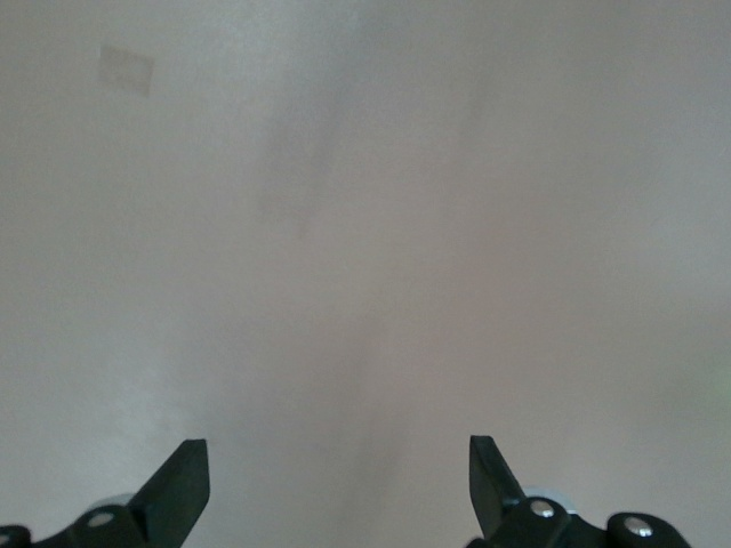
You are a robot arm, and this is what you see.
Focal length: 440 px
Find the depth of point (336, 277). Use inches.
12.4
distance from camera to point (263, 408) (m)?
0.318
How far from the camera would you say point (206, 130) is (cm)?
28.0
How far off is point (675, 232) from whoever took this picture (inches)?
14.8
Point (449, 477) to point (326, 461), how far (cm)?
10.6
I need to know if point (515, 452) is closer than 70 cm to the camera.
Yes
